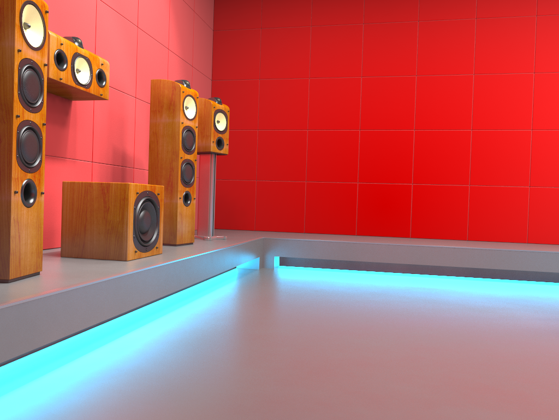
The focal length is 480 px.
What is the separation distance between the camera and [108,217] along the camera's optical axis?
2239mm

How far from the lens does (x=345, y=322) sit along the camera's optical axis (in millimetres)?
2227

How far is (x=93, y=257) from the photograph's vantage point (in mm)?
2257

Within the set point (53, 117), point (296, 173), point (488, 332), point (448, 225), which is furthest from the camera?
point (296, 173)

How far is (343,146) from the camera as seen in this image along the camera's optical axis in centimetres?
462

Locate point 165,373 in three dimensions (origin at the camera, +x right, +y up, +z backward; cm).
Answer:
(-36, -51, -151)

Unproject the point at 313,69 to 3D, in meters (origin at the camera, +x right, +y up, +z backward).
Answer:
(0.32, 1.36, -4.68)

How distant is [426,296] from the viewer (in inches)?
117

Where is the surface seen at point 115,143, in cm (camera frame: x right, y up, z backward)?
(-109, 44, -321)

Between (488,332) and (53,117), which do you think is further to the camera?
(53,117)

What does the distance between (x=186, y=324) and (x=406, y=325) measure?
99cm

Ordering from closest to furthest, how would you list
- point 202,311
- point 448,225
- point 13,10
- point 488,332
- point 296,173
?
point 13,10
point 488,332
point 202,311
point 448,225
point 296,173

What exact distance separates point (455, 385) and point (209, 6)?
171 inches

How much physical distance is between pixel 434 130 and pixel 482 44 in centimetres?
86

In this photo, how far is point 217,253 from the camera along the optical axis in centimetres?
289

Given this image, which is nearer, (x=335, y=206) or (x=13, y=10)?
(x=13, y=10)

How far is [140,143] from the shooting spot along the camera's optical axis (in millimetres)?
3532

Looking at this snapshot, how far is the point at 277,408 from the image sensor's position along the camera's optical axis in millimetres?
1278

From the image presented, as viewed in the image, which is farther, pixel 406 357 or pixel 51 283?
pixel 406 357

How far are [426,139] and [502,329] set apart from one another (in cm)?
258

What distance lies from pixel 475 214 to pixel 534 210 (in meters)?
0.49

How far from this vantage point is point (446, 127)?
14.5ft

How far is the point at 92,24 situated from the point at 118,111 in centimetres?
55
